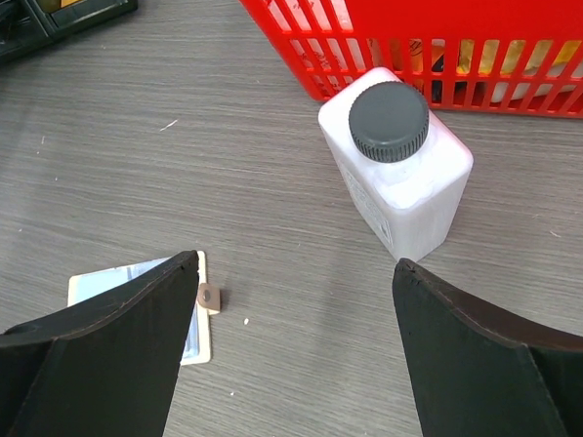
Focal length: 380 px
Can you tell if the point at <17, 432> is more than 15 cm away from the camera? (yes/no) no
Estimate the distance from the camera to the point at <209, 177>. 40.0 cm, roughly.
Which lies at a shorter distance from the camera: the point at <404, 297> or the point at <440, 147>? Looks like the point at <404, 297>.
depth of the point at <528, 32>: Roughly 22.1 cm from the viewpoint.
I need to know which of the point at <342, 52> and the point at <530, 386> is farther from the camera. The farther one is the point at <342, 52>.
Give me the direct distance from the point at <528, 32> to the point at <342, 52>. Approximately 12.0 cm.
